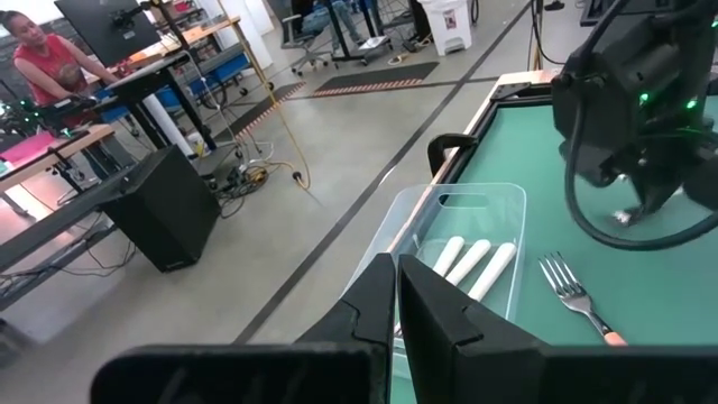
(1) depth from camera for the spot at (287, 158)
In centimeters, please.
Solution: I'd say 297.7 centimeters.
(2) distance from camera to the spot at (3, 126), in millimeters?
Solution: Somewhere near 2211 millimeters.
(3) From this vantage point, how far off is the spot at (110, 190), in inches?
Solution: Its depth is about 79.9 inches.
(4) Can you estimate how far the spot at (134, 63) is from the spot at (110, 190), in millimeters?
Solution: Just about 1367 millimeters.
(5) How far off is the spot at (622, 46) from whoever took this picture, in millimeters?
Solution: 231 millimeters, roughly.
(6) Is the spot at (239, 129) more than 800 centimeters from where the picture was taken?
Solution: no
